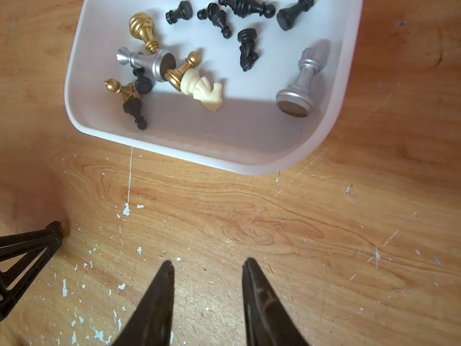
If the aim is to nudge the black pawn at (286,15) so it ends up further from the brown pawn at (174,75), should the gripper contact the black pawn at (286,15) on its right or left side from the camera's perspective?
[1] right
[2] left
[2]
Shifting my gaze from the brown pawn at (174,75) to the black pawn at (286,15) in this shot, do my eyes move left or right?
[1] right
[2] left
[1]
